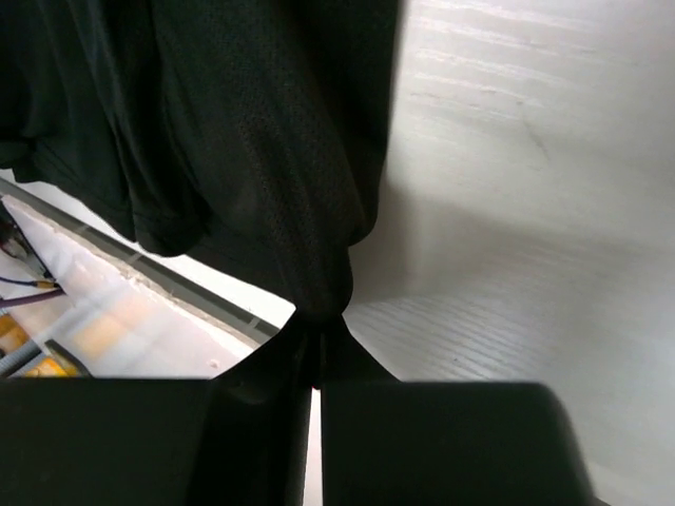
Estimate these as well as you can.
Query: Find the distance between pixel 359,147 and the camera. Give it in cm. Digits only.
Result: 9.9
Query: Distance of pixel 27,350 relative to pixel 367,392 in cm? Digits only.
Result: 96.7
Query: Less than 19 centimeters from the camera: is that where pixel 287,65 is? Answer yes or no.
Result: yes
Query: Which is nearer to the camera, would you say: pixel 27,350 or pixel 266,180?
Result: pixel 266,180
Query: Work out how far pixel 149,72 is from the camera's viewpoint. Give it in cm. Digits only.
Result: 11.7
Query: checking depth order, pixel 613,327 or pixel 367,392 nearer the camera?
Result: pixel 367,392
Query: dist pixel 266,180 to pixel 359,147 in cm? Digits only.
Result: 2.4
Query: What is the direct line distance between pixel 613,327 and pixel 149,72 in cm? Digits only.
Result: 13.8
